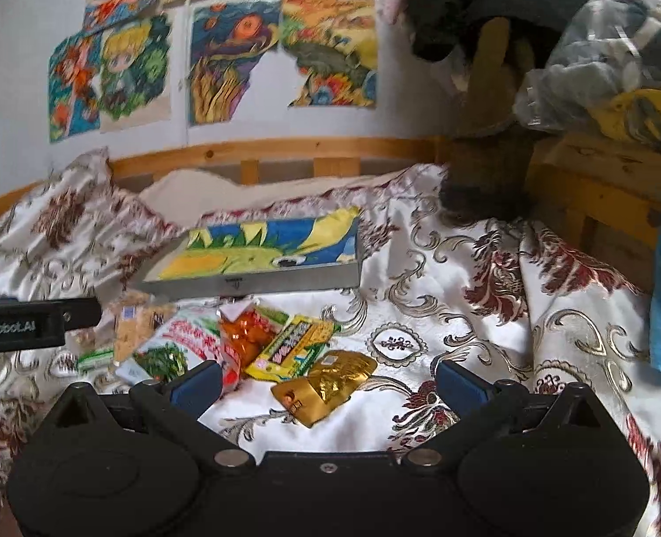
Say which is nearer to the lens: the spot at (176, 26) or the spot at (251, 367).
The spot at (251, 367).
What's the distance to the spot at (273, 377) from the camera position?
11.9 in.
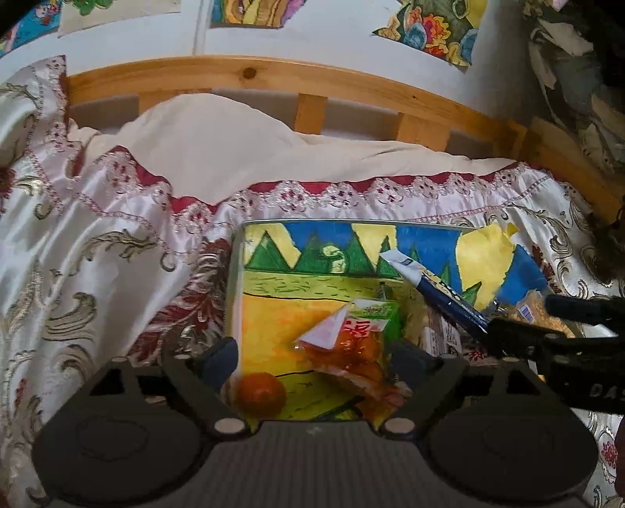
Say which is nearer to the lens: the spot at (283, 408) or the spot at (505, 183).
The spot at (283, 408).
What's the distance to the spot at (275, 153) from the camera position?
14.6 in.
